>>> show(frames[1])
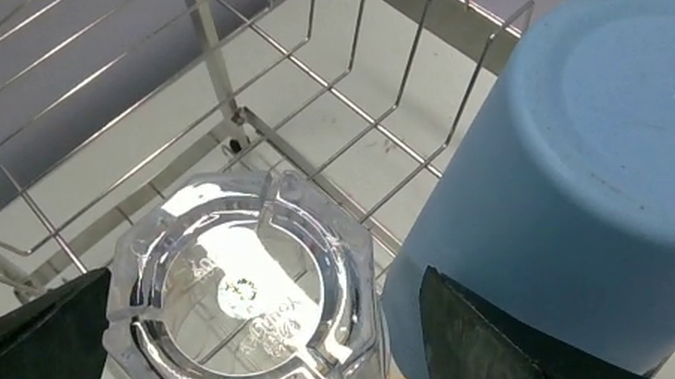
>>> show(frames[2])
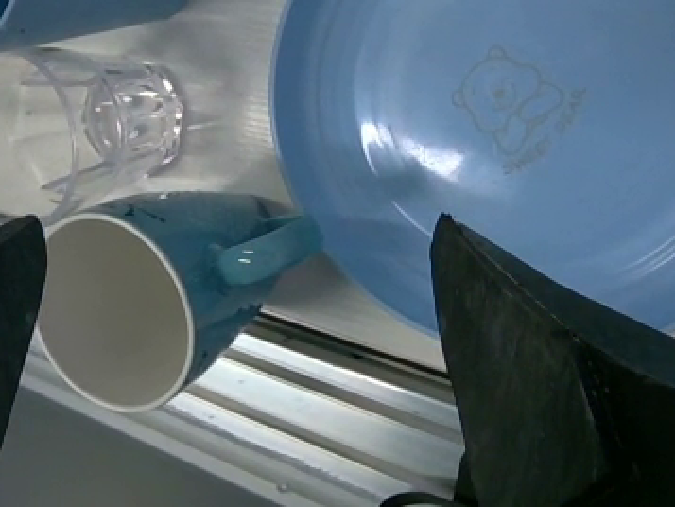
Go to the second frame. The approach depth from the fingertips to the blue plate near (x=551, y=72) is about 0.128 meters.
